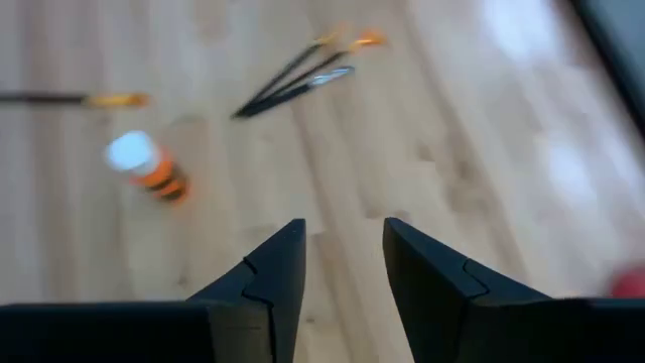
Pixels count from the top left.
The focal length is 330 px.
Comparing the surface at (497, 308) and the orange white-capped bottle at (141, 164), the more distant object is the orange white-capped bottle at (141, 164).
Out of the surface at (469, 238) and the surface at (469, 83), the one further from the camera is the surface at (469, 83).
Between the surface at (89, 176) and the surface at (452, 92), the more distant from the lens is the surface at (452, 92).
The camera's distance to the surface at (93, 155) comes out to 31 centimeters.
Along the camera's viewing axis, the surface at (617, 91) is 41 centimeters out.
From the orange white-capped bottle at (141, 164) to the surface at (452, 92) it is 33 centimeters.
